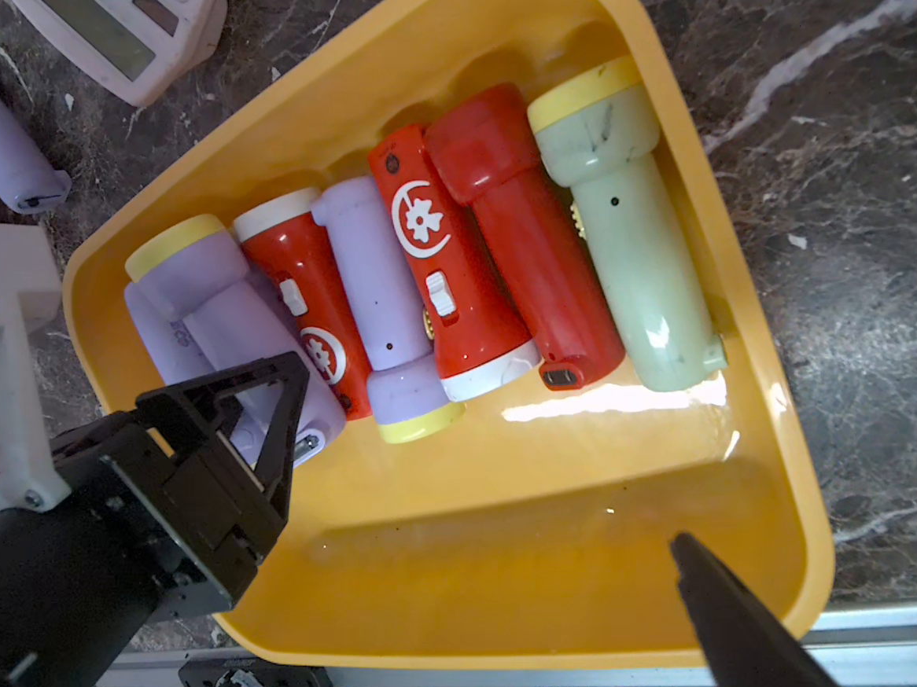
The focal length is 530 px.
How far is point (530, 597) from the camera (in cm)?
26.0
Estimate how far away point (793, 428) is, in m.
0.175
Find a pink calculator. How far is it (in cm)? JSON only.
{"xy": [135, 35], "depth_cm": 30.0}
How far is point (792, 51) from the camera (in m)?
0.216
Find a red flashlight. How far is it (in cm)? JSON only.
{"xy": [481, 146], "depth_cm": 21.6}
